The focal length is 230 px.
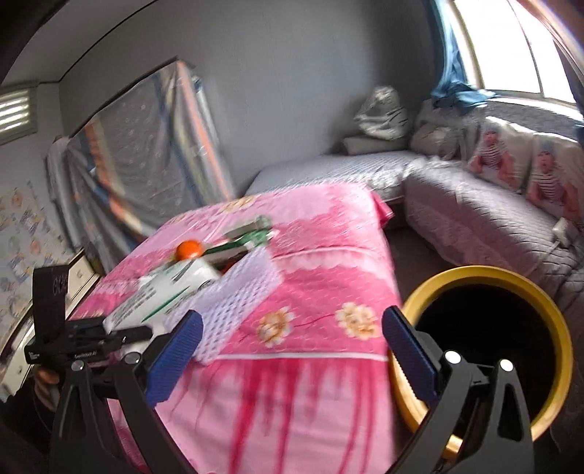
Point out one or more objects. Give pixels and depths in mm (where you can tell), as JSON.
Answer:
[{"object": "bag", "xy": [171, 287], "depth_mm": 231}, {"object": "grey quilted couch", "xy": [474, 204], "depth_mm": 600}, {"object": "yellow-rimmed bin", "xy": [548, 310]}]

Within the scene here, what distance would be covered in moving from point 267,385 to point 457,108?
191.2cm

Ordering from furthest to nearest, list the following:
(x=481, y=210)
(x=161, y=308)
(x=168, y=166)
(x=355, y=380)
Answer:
(x=168, y=166)
(x=481, y=210)
(x=161, y=308)
(x=355, y=380)

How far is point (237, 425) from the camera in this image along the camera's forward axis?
14.1cm

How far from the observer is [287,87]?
164.9 centimetres

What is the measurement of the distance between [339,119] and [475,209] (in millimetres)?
1635

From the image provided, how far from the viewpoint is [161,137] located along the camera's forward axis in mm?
1348

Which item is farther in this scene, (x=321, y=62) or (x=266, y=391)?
(x=321, y=62)

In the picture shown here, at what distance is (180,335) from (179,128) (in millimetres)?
1742

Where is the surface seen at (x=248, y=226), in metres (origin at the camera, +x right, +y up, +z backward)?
(-0.071, 0.034, -0.357)

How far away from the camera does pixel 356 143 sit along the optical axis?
1.687m

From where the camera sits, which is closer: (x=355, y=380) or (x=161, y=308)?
(x=355, y=380)

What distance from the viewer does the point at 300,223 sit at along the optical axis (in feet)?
1.453

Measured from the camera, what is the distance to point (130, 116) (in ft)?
3.984

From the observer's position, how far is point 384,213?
69.7cm

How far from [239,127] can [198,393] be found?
6.929ft

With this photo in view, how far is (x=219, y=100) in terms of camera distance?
166.6 cm

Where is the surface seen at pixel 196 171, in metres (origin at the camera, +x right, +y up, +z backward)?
(-0.721, 0.580, -1.509)
